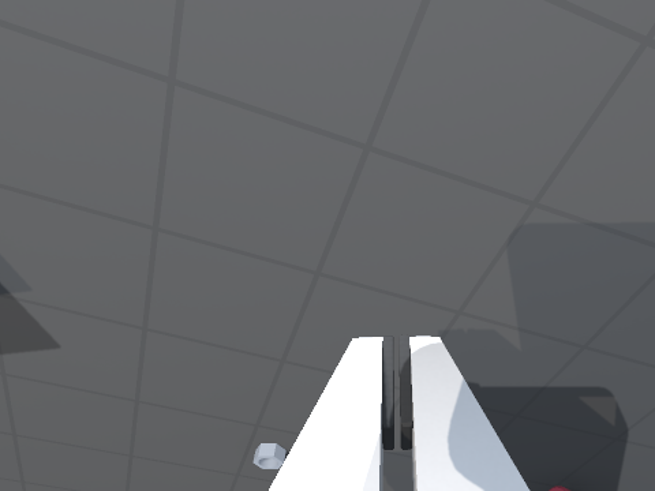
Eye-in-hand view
With respect to the gripper, is the nut at (269, 456) located on the left or on the right? Use a full sentence. Answer: The nut at (269, 456) is positioned to the gripper's left.
Out of point (371, 195) and point (206, 374), which is closer to the end effector? Use a full sentence. Answer: The fingertips lie closer to one of point (371, 195) and point (206, 374): point (371, 195).
What is the depth gap between the gripper fingertips and the nut at (269, 456), along the approach direction only? I need it in cm. Use a full sentence. Answer: The forward offset of the nut at (269, 456) from the gripper's fingertips along the gripper's axis is 3.4 centimetres.
